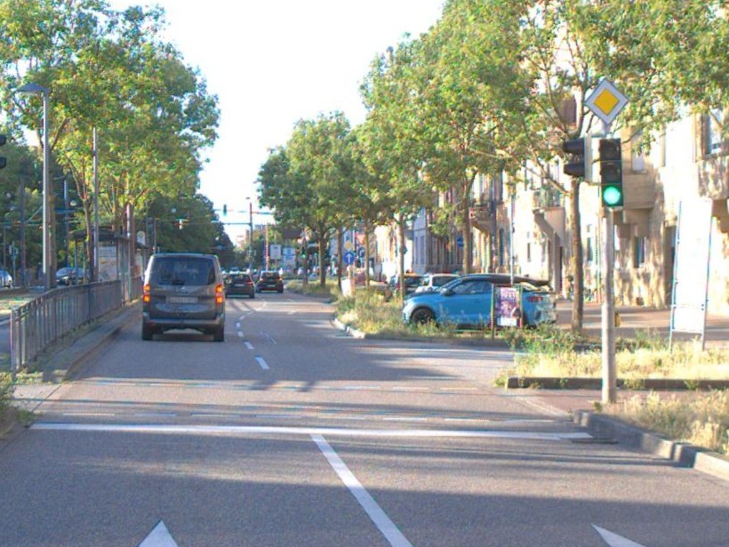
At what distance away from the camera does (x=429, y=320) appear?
36198mm

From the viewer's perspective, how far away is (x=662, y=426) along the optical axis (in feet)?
46.0

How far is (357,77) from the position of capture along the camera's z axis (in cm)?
4669

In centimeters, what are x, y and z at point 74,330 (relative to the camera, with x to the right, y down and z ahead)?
(-610, 114, 2980)

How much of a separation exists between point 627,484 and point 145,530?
13.7 feet

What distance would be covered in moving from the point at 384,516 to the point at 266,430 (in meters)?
5.05

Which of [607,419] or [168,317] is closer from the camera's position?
[607,419]

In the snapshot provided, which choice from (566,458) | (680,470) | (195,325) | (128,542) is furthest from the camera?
(195,325)

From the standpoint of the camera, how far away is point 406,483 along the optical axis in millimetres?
10899

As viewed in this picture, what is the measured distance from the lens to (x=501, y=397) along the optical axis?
1865 cm

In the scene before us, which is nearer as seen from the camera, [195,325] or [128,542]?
[128,542]

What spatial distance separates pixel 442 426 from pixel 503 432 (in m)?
0.72

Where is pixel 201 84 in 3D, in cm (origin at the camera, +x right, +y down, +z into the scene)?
(-686, -758, 6005)

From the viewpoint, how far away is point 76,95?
97.4 ft

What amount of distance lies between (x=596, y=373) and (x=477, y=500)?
10.8 metres

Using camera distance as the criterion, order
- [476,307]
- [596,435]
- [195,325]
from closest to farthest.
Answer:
[596,435]
[195,325]
[476,307]

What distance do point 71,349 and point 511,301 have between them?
11408 mm

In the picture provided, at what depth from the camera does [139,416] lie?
50.3 ft

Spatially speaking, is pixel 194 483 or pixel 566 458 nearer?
pixel 194 483

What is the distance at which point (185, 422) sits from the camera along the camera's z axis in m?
14.9

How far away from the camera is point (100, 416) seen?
49.9 feet

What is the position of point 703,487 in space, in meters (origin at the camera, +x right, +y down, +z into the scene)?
(2.55, 1.54, 11.12)

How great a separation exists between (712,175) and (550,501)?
1490 inches
